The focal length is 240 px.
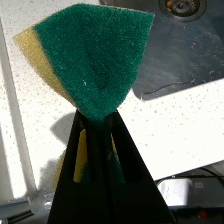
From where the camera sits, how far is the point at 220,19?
671mm

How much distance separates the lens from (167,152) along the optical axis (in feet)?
1.044

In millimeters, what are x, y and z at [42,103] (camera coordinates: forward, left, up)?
(322, 94, 12)

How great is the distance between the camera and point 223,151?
12.73 inches

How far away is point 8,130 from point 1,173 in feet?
0.162

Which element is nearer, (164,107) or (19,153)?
(19,153)

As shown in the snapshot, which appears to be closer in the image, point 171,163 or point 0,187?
point 0,187

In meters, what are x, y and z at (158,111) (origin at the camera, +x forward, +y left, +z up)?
(0.335, -0.060, 0.000)

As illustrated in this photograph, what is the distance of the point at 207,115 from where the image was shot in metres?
0.337

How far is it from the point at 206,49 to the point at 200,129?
37.7 cm

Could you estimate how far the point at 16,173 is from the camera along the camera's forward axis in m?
0.259

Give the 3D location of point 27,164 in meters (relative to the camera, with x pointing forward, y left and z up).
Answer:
(0.284, 0.102, -0.063)

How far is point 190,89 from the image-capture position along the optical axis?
13.66 inches

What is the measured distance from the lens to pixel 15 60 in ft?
1.088

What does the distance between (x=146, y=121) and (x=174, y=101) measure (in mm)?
47

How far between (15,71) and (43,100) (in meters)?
0.060

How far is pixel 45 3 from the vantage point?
36.6 cm

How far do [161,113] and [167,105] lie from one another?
15 millimetres

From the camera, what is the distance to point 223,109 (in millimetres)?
341

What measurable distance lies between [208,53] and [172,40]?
0.298 ft
